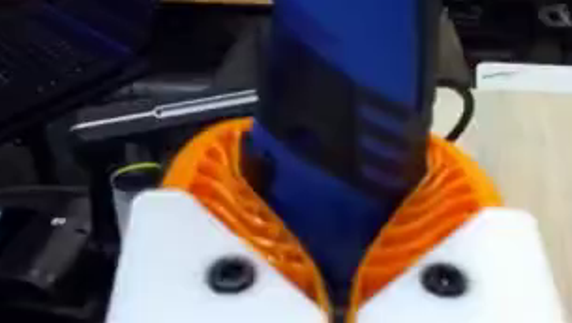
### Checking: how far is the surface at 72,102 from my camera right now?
roughly 0.865 m

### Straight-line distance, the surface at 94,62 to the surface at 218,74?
roughly 0.571 m

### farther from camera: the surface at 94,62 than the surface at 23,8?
nope

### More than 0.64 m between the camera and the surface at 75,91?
yep

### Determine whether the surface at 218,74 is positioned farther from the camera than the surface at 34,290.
yep

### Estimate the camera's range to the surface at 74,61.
roughly 0.931 m

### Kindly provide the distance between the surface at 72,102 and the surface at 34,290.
roughly 0.552 m

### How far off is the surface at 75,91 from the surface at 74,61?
roughly 0.076 m

